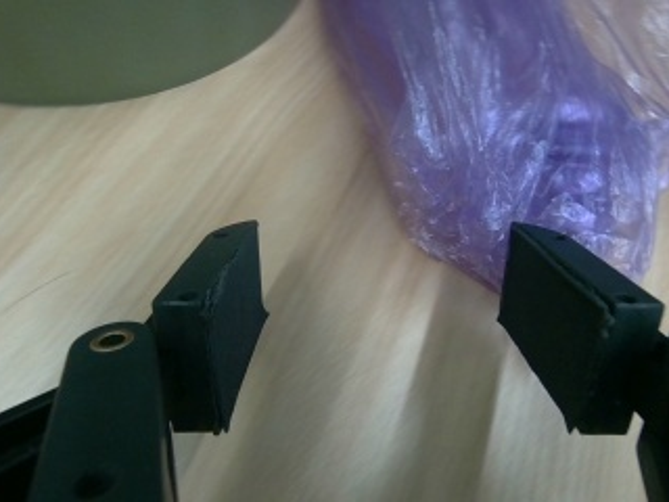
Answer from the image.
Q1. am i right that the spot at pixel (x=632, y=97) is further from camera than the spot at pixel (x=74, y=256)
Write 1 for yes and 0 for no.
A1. 1

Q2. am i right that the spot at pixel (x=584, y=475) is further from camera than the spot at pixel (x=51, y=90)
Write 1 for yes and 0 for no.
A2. 0

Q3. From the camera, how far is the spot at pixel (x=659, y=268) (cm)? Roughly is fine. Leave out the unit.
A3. 12

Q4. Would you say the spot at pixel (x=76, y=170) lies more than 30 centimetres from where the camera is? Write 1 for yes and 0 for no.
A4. 0

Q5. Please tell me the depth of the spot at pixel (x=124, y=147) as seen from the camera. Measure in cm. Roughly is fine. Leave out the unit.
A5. 13

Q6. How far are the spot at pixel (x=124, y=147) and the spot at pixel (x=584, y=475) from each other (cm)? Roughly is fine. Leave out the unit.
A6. 14

